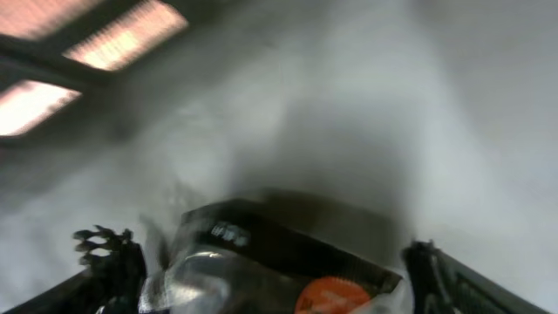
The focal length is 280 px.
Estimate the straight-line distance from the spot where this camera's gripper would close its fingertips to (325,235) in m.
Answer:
0.020

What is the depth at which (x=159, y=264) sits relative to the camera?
4.25 inches

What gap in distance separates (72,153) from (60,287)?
0.055 meters

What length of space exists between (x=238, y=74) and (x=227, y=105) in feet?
0.037

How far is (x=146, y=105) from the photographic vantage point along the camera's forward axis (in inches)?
3.89

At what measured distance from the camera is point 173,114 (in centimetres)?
9.9

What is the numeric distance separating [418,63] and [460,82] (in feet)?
0.049

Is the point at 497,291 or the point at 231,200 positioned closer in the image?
the point at 497,291

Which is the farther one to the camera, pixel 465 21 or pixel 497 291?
pixel 465 21

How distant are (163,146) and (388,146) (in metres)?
0.079

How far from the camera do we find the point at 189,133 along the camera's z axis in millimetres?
100

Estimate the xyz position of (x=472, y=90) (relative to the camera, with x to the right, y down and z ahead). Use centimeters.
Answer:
(6.3, -2.2, 9.2)

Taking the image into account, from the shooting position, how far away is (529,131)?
92mm

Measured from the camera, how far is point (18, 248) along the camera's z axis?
11.0 centimetres

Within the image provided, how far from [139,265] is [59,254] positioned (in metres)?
0.046

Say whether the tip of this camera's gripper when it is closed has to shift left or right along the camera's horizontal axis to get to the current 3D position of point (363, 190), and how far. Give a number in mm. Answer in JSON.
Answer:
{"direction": "right", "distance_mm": 30}

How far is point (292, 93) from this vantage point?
0.096 metres

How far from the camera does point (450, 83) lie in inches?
3.61

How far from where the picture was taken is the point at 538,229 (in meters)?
0.096

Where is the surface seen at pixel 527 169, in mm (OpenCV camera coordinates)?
(83, 4, 94)

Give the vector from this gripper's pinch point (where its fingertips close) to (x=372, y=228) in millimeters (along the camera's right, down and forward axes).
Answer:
(34, -9, 5)

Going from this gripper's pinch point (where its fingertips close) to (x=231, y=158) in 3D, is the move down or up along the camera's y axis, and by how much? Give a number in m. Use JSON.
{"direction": "up", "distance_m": 0.033}

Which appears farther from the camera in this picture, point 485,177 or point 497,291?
point 485,177

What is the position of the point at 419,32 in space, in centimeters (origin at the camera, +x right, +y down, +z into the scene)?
(4.5, -4.0, 9.0)
